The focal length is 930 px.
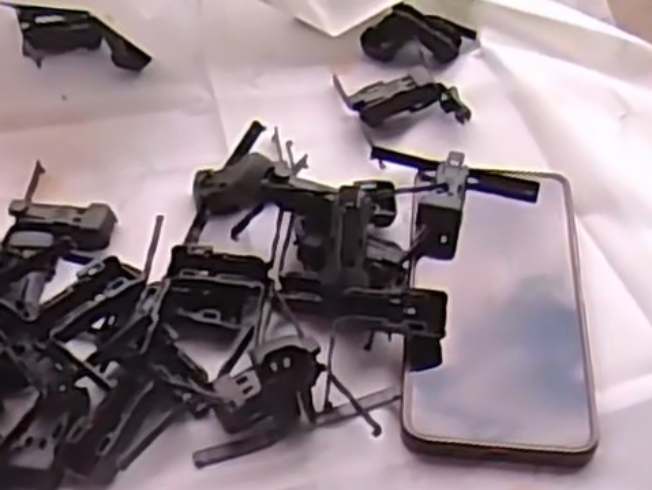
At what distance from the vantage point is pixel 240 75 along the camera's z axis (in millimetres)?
544

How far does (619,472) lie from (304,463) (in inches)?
4.83

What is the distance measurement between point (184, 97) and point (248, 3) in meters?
0.072

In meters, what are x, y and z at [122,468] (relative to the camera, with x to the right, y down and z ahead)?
(-0.078, 0.085, 0.354)

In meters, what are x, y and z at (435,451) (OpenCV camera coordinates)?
(0.044, 0.082, 0.368)

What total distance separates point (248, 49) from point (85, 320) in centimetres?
24.1

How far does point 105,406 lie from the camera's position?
370 mm

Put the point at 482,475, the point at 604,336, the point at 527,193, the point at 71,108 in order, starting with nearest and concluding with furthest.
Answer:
the point at 482,475 → the point at 604,336 → the point at 527,193 → the point at 71,108

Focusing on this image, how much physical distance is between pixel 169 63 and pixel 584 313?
0.928 feet

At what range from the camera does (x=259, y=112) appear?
1.697 ft

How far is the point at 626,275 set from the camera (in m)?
0.430

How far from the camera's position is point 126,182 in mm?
477

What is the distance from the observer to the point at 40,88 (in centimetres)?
53.5

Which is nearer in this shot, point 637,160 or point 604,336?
point 604,336

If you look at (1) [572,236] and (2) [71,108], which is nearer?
(1) [572,236]

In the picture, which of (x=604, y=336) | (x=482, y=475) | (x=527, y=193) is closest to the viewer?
(x=482, y=475)

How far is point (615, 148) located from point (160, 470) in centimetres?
29.4

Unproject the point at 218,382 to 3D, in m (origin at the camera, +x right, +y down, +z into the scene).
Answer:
(-0.043, 0.056, 0.375)

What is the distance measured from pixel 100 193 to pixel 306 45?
0.161 metres

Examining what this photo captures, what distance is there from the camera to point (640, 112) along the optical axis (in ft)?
1.780

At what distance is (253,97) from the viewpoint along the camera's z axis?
527 millimetres

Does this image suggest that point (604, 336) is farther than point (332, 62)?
No

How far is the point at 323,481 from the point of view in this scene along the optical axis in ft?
1.159
